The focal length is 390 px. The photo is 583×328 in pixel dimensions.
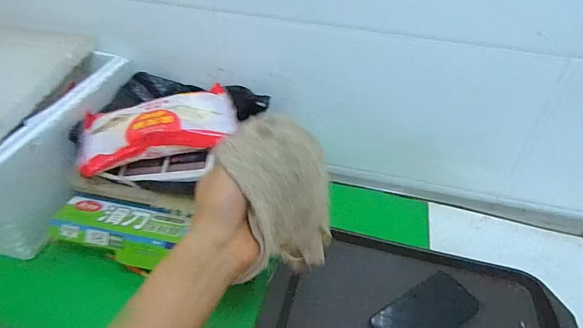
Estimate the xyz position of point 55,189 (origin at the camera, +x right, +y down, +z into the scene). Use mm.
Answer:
(-377, 40, 617)

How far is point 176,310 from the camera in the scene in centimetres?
30.6

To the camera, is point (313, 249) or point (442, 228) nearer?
point (313, 249)

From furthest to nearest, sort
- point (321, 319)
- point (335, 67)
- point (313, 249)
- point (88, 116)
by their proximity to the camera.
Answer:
point (335, 67) > point (88, 116) > point (321, 319) > point (313, 249)

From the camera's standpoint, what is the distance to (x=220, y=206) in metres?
0.324

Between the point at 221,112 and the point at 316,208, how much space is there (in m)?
0.346

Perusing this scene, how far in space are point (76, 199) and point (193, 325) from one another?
1.310 feet

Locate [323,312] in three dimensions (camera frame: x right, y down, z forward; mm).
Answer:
(44, 208, 540)

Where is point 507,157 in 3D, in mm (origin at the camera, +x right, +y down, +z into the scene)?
(422, -13, 755)

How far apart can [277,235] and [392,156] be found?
20.09 inches

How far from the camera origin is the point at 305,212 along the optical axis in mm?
397

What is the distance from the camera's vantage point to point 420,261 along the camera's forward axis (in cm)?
65.4

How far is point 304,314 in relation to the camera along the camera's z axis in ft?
1.748

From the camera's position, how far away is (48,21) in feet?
2.416

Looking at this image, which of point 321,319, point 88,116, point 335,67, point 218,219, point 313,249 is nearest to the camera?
point 218,219

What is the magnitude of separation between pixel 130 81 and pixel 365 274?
58.2 centimetres

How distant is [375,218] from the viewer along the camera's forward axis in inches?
28.59

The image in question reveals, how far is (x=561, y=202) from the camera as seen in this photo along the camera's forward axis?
0.747 m

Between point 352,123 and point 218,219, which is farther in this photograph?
point 352,123

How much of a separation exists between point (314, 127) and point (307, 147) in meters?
0.439

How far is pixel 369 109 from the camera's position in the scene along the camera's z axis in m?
0.822

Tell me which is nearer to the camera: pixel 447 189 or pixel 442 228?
pixel 442 228

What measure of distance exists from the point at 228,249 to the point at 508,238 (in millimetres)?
619
